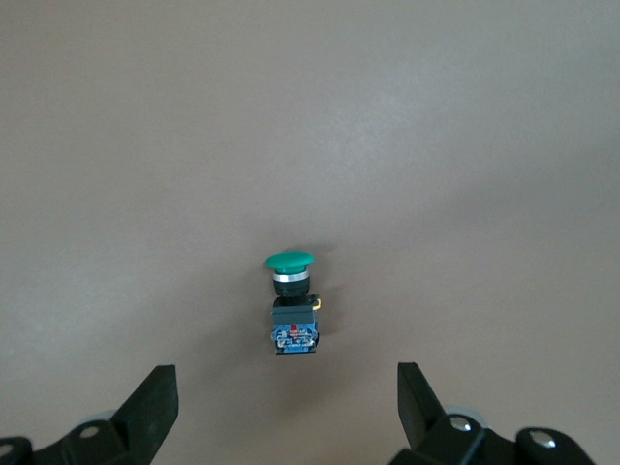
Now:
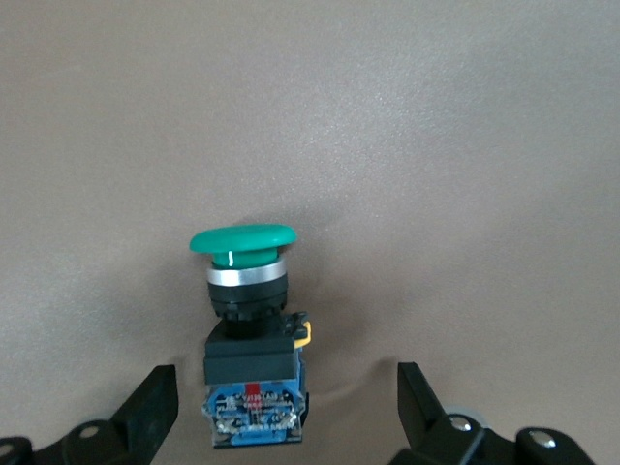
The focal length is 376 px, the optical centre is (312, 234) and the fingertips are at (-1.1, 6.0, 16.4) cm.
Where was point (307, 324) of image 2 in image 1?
[318, 299]
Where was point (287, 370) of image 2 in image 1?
[309, 319]
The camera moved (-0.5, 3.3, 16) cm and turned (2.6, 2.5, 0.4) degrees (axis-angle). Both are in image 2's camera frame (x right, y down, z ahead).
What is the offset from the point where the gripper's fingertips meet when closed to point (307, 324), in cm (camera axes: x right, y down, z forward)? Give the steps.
Same point in image 1: (318, 299)
Lens distortion: small
Corrected for the turn = (318, 299) rotated by (-2.6, -2.5, -0.4) degrees = (302, 317)
Disparity in y = 317 − 324 = -7 px, too small to triangulate
Depth by eye ≈ 15.0 cm
Right of the camera = (x − centre x) × depth ÷ focal length = (307 − 312) × 15.0 ÷ 376 = -0.2 cm
Down from the camera = (y − centre y) × depth ÷ focal length = (324 − 234) × 15.0 ÷ 376 = 3.6 cm
Offset = (right, down, depth) − fingertips = (-0.2, 3.6, 15.0) − (-1.1, 6.0, 16.4) = (0.9, -2.4, -1.4) cm
Would the fingertips close on that exact spot? no
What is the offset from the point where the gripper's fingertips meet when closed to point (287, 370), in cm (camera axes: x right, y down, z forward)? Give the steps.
Same point in image 1: (309, 319)
Lens distortion: small
Corrected for the turn = (309, 319) rotated by (-2.6, -2.5, -0.4) degrees = (293, 337)
Disparity in y = 337 − 370 = -33 px
Pixels from centre = 337 − 234 = 103 px
Depth = (focal length × move down − pixels from centre × move ahead) ÷ disparity = (376 × 3.3 − 103 × 16) ÷ (-33) = (1240.8 − 1648) ÷ (-33) = -407.2 ÷ (-33) = 12.3 cm
Right of the camera = (x − centre x) × depth ÷ focal length = (287 − 312) × 12.3 ÷ 376 = -0.8 cm
Down from the camera = (y − centre y) × depth ÷ focal length = (370 − 234) × 12.3 ÷ 376 = 4.4 cm
Offset = (right, down, depth) − fingertips = (-0.8, 4.4, 12.3) − (-1.1, 6.0, 16.4) = (0.3, -1.6, -4.1) cm
Would the fingertips close on that exact spot? no
